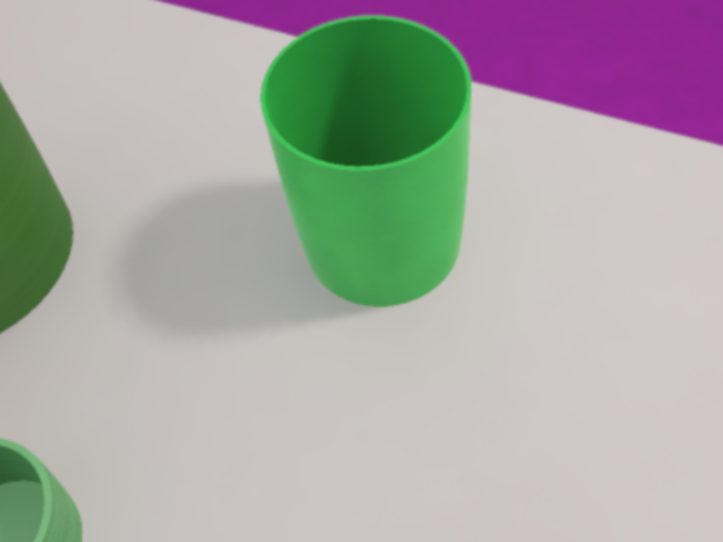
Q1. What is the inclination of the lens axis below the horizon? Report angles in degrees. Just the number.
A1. 58

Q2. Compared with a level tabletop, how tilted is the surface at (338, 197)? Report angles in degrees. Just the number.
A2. 90

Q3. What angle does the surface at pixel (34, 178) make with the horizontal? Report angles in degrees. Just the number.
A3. 88

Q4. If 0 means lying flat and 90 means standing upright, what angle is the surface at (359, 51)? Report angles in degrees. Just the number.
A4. 90

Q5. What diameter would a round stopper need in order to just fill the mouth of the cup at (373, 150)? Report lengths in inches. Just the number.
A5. 2.2

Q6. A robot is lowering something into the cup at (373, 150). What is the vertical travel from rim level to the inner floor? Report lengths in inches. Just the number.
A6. 2.8

